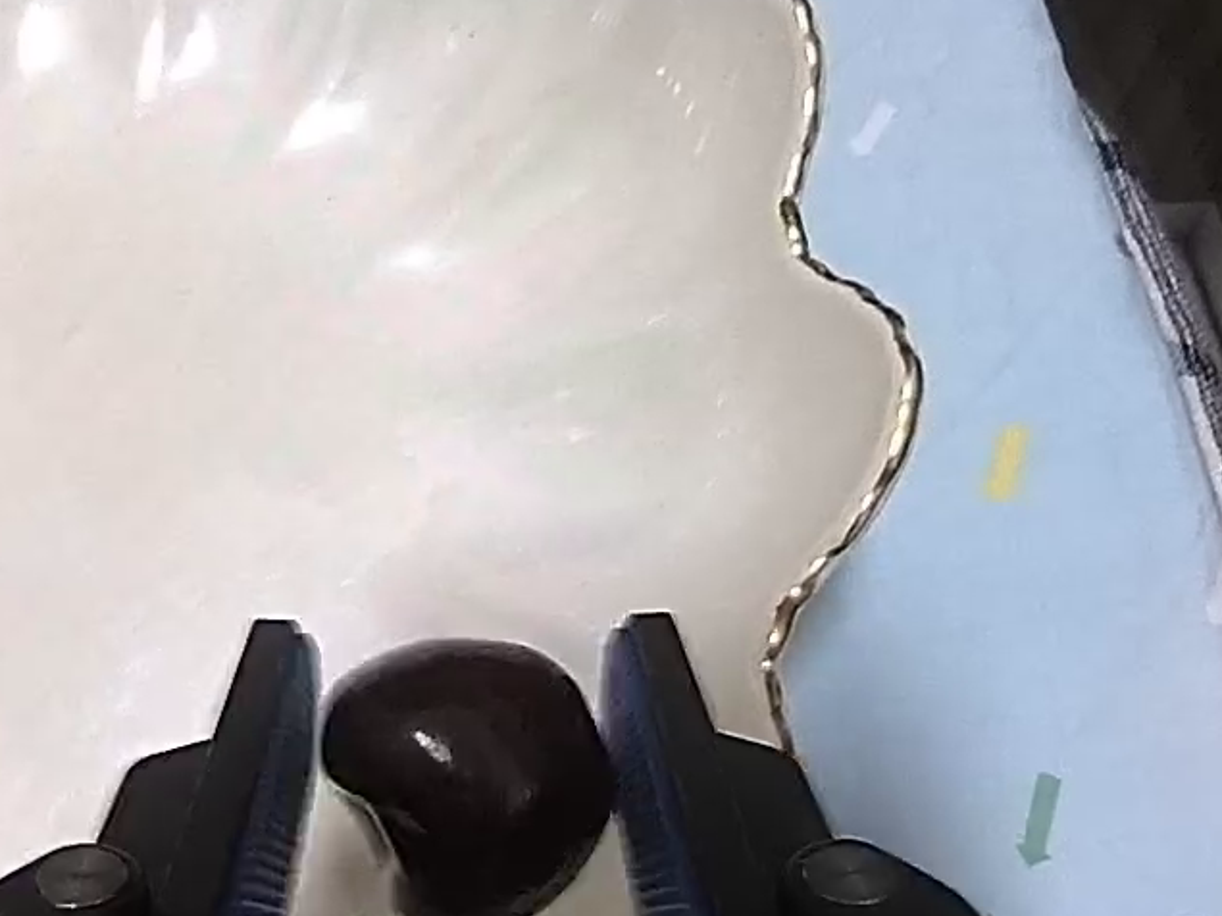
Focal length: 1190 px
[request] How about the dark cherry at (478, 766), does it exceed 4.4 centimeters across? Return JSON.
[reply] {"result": false}
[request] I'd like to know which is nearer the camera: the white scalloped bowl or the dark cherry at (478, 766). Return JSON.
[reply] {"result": "dark cherry"}
